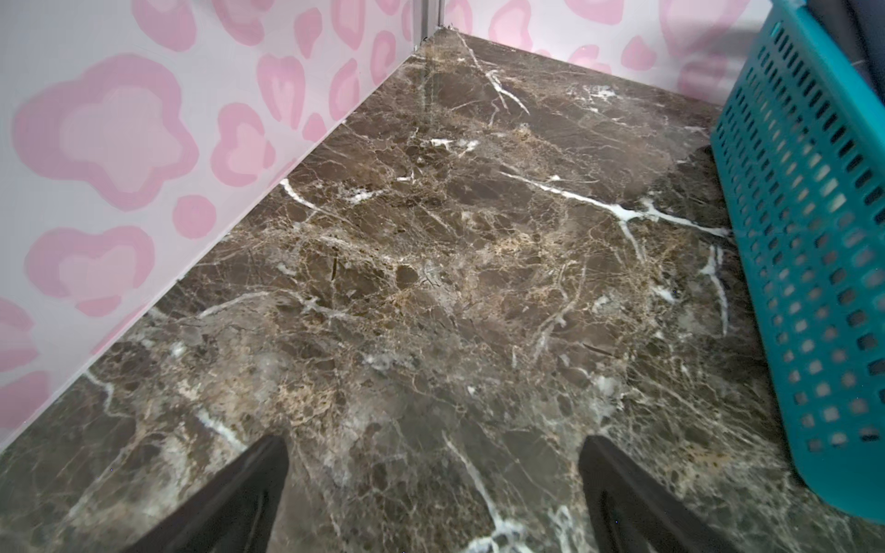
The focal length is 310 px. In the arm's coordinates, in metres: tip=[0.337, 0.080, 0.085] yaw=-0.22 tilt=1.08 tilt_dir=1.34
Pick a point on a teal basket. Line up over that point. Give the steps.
Teal basket: at (800, 127)
Where the gripper would land: (428, 471)
Offset right in the picture ≈ 0.210 m
Offset up in the picture ≈ 0.152 m
Picture right, in the arm's axes = (cos(yaw), sin(yaw)) = (cos(-0.22), sin(-0.22)) = (0.976, -0.218)
Picture up, in the arm's axes = (-sin(yaw), cos(yaw)) = (0.218, 0.976)
Move = offset right * picture right + offset up * picture up = 0.210 * (0.976, -0.218) + 0.152 * (0.218, 0.976) = (0.238, 0.103) m
New position = tip + move = (0.337, 0.080) + (0.238, 0.103) = (0.575, 0.183) m
Distance to move = sqrt(0.238^2 + 0.103^2) = 0.259 m
Already lined up (within 0.02 m)? 0.259 >= 0.02, so no
